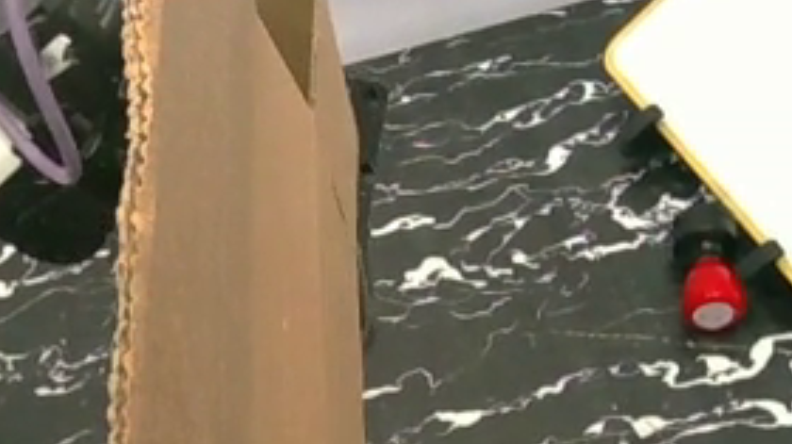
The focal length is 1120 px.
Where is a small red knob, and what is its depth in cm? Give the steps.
Location: (714, 301)
Edge pixels: (687, 274), (737, 324)
Apparent span = sqrt((737 - 687)^2 + (324 - 274)^2) = 71 px
Physical span ≈ 4.2 cm
Distance = focal length * physical span / apparent span = 1120 * 4.2 / 71 = 66.3 cm
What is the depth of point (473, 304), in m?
0.74
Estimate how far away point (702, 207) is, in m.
0.70
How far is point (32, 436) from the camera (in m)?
0.75
